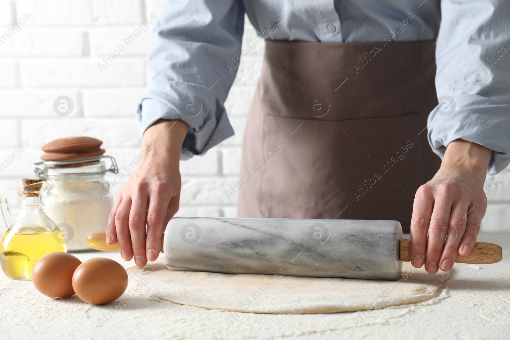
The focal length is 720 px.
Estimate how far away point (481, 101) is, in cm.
81.5
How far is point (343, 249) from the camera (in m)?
0.767
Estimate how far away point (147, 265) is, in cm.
85.3
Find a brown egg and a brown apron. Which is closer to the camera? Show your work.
Brown egg: at (99, 281), depth ≈ 71.6 cm
Brown apron: at (339, 132), depth ≈ 98.8 cm
Depths: 71.6 < 98.8
Answer: brown egg
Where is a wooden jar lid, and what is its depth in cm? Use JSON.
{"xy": [72, 148], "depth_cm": 89.6}
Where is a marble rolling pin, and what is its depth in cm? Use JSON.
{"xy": [292, 248], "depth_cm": 77.9}
